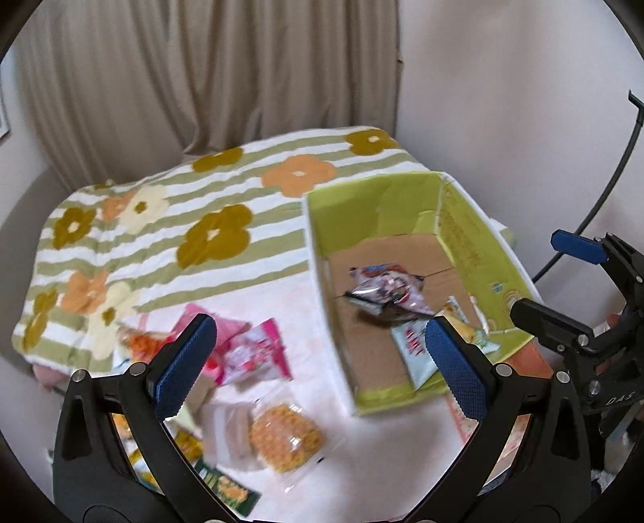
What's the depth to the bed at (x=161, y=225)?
807 millimetres
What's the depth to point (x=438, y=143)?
1003 millimetres
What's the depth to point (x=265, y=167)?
982 millimetres
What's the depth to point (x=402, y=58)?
994 millimetres
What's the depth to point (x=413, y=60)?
925 millimetres
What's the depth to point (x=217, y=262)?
680 millimetres
